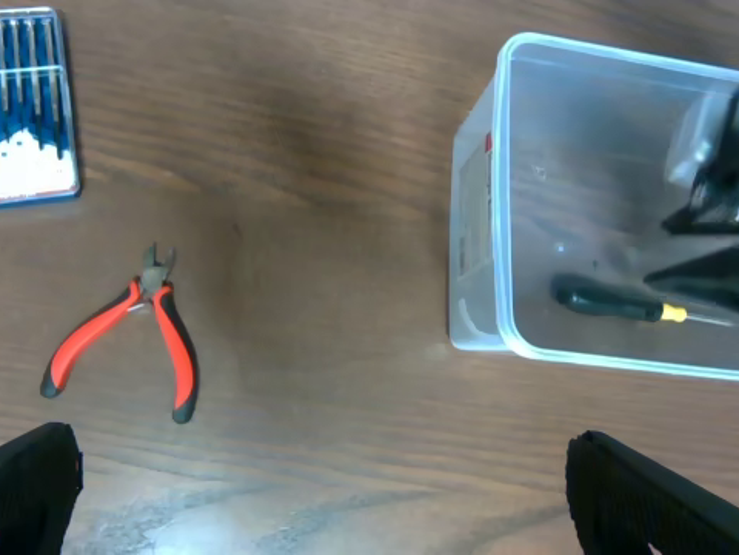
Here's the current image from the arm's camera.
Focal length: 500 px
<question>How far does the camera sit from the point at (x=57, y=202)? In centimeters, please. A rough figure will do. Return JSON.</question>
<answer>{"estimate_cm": 30}</answer>
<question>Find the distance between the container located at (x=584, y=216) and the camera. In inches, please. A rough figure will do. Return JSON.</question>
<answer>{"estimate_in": 15}</answer>
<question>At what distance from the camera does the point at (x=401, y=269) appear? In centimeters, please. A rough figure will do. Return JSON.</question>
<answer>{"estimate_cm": 35}</answer>
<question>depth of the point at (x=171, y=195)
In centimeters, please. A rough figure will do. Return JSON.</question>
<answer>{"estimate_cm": 32}</answer>
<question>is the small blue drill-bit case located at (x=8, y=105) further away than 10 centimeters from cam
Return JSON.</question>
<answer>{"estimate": true}</answer>
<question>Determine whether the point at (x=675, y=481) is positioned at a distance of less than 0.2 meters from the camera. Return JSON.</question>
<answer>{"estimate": true}</answer>
